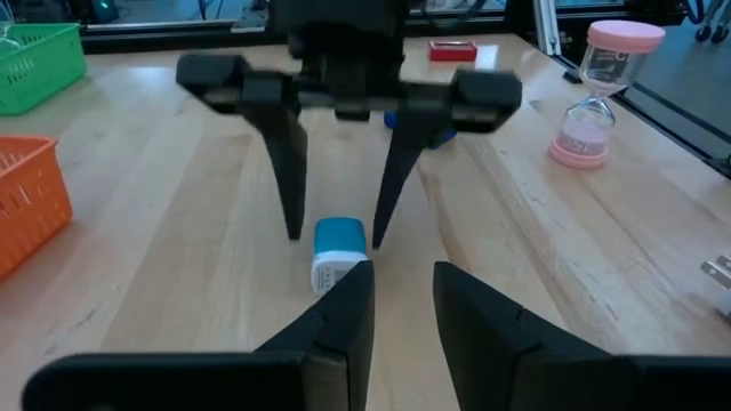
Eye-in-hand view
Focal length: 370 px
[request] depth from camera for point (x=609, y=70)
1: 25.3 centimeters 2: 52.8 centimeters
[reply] 1
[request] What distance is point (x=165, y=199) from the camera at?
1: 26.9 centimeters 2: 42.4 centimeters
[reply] 1
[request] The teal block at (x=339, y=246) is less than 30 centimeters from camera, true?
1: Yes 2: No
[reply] 1
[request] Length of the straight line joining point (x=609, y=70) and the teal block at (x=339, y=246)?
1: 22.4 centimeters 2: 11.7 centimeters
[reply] 1
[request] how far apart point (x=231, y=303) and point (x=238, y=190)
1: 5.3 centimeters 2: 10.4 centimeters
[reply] 2
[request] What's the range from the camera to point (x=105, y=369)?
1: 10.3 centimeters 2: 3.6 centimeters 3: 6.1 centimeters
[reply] 2
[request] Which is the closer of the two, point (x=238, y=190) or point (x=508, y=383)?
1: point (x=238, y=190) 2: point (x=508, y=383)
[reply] 2
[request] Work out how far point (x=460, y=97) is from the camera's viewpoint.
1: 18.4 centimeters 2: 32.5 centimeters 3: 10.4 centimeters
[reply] 1
